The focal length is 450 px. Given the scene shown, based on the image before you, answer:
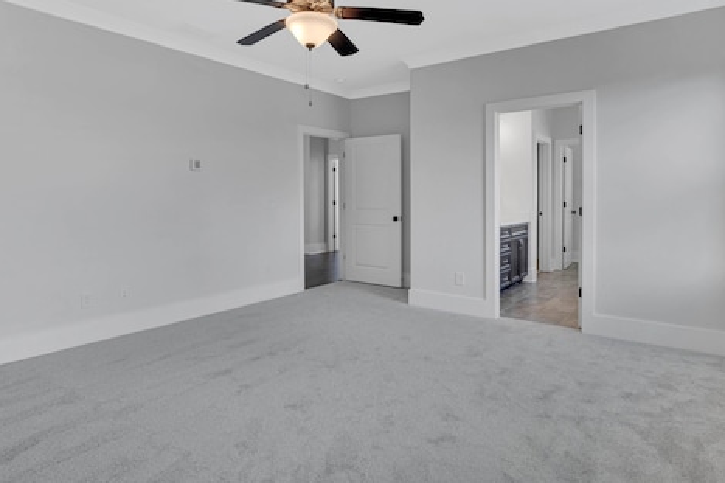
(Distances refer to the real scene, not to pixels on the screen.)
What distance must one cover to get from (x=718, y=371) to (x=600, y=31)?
2.72 m

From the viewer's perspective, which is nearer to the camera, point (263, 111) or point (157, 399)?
point (157, 399)

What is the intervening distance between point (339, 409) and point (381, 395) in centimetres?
31

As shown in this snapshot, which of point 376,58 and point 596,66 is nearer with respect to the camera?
point 596,66

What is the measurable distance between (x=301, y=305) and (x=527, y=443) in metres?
3.05

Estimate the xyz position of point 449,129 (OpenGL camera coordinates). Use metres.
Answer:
(0.88, 1.17, -4.67)

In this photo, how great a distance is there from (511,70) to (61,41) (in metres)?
3.90

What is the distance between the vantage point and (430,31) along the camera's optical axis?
4.04m

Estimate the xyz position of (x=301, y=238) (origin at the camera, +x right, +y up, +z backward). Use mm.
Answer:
(-776, 53, -5620)

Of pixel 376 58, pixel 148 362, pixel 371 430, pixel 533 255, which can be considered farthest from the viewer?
pixel 533 255

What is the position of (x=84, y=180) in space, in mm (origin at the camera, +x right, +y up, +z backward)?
(-2258, 493, -3486)

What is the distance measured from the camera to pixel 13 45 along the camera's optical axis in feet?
9.88

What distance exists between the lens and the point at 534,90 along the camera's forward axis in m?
4.18

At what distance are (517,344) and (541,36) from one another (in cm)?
271

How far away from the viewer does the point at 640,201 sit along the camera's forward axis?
12.4ft

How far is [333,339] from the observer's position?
3.82 meters

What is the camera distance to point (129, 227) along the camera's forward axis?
151 inches

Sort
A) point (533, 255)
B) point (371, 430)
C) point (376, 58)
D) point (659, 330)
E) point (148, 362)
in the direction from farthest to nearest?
point (533, 255) → point (376, 58) → point (659, 330) → point (148, 362) → point (371, 430)

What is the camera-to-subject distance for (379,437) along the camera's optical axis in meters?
2.30

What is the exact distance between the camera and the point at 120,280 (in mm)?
3794

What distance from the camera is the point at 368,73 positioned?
537 cm

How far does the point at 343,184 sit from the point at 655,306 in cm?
395

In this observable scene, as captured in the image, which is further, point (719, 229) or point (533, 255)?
point (533, 255)
